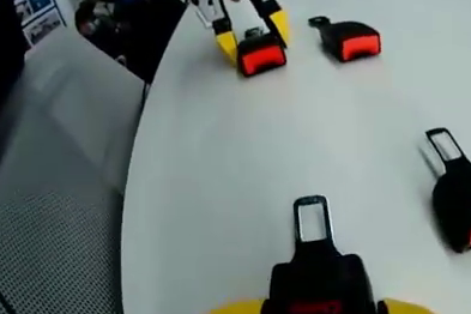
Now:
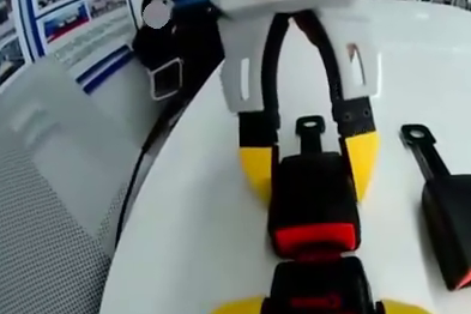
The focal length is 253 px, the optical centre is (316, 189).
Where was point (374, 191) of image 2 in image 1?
[295, 45]
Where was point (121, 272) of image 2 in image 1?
[146, 131]
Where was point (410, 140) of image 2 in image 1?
[314, 23]
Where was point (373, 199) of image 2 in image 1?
[295, 47]
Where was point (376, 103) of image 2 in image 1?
[293, 15]
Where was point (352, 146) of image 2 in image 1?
[276, 20]
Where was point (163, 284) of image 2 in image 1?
[180, 116]
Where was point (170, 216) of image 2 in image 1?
[176, 93]
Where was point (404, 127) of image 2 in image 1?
[310, 19]
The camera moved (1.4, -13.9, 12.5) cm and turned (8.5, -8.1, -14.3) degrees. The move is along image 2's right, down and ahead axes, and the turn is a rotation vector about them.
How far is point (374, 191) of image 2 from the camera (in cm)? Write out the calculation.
In image 1: (295, 45)
Lens distortion: too large to triangulate
Estimated depth: about 18.3 cm
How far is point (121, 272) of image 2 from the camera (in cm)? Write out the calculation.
In image 1: (146, 131)
Lens distortion: too large to triangulate
Estimated depth: about 15.0 cm
